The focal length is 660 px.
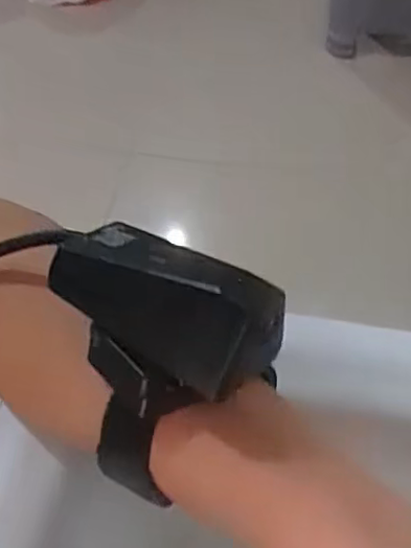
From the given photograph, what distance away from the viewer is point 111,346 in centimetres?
20.0

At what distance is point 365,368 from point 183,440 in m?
0.115

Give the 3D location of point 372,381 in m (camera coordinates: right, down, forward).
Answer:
(0.072, 0.046, 0.283)

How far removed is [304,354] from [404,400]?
4.6cm

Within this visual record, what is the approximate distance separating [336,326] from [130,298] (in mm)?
131

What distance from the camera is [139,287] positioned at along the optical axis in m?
0.191

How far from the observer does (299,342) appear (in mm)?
292

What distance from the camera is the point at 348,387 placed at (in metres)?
0.283

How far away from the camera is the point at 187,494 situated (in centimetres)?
20.6

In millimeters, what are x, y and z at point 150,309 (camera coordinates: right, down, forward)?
(-16, 10, 191)

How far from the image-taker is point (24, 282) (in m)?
0.237

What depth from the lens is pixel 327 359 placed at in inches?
11.31

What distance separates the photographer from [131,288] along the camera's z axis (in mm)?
193

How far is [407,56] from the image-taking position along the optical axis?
5.761 feet

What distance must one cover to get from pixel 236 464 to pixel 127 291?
0.200 ft

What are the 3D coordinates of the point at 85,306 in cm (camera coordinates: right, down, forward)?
(-3.7, 1.0, 20.2)

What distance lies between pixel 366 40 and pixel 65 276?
1.666 meters
